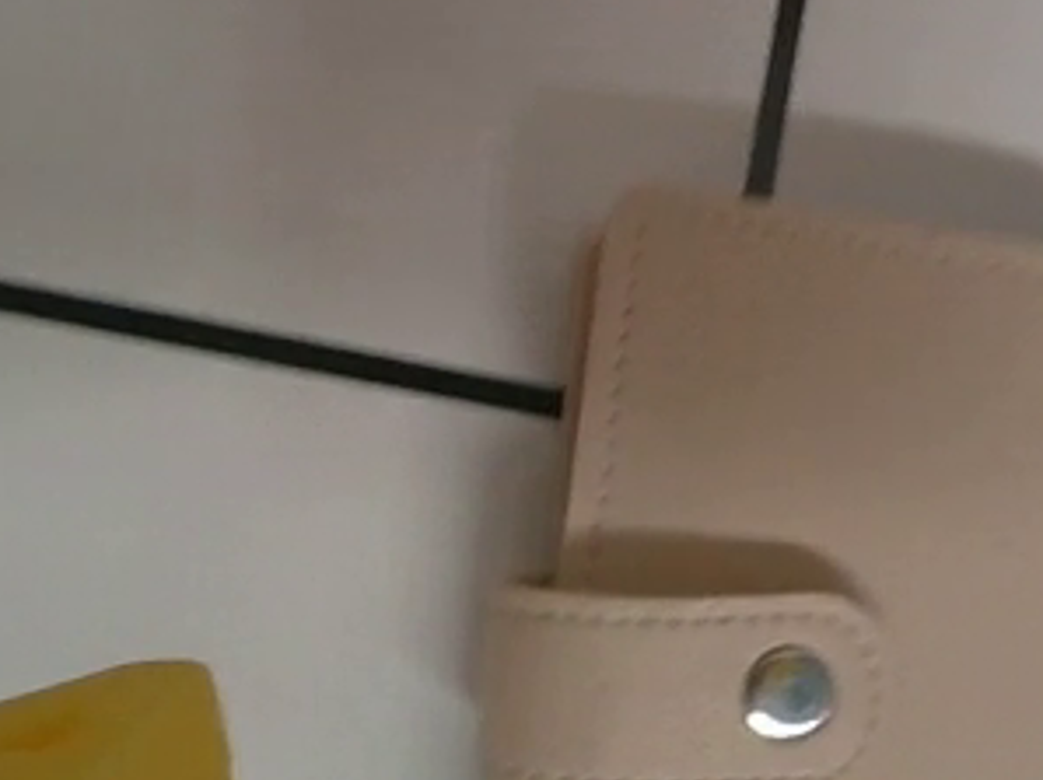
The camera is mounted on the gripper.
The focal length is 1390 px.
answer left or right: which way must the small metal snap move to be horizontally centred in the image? left
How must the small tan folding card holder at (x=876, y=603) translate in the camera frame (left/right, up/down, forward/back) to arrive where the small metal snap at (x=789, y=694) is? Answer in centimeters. 1.1 centimeters left / 0.7 centimeters down / 1.0 centimeters back
